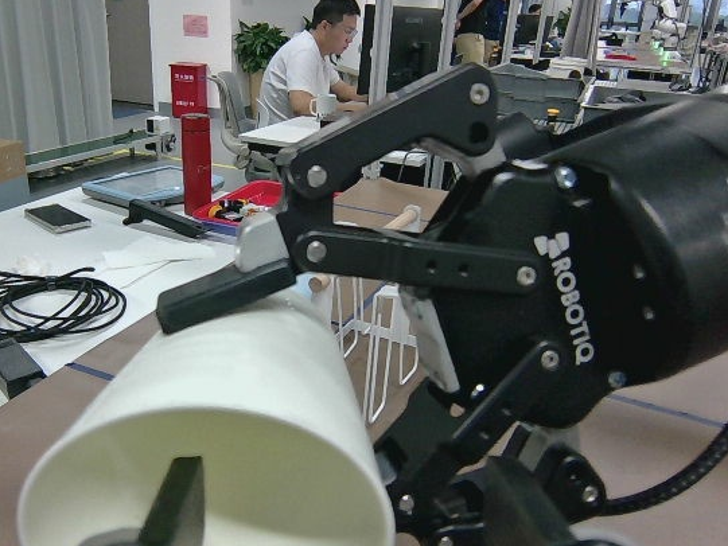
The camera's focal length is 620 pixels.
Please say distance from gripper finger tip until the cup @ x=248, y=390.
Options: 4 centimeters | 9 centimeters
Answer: 4 centimeters
